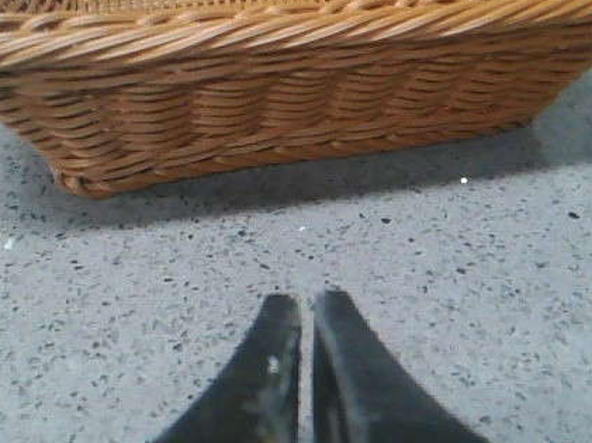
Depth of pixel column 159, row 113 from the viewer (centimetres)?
19.5
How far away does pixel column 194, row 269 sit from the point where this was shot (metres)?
0.197
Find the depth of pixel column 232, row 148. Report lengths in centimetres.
22.2
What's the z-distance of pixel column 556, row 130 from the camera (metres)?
0.259
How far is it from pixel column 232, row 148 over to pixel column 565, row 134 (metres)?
0.126
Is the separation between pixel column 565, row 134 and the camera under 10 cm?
Nope.
